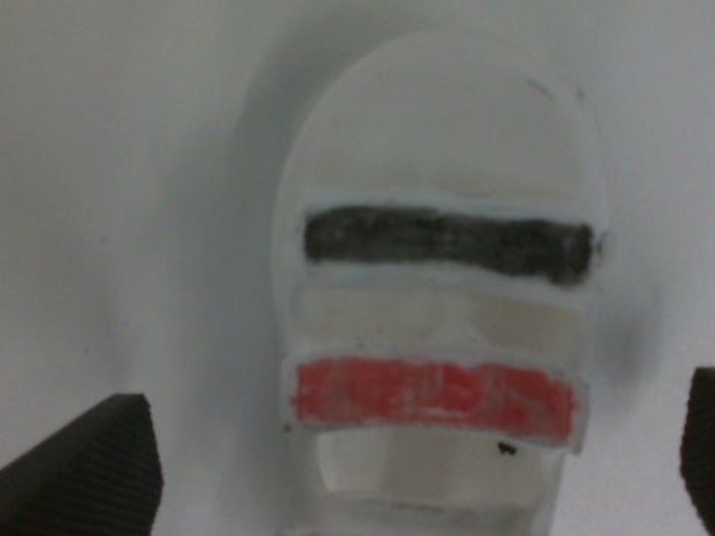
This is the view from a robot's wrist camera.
**Question:** At what distance from the camera does the shoe at (437,298) appear?
**Answer:** 94 mm

**Question:** How far is the surface at (687,451) from where the picture was taken?
**Answer:** 116 mm

**Question:** Guess how far the surface at (112,73) is from the lens.
**Answer:** 124 mm

**Question:** At what distance from the camera does the surface at (578,221) appear?
**Answer:** 95 mm

**Question:** Tell me how far into the scene the surface at (106,328) sits, measured from the camera.
**Answer:** 140 mm

**Question:** Is distance camera to the surface at (242,456) smaller than 80 mm? Return a boolean.
**Answer:** False

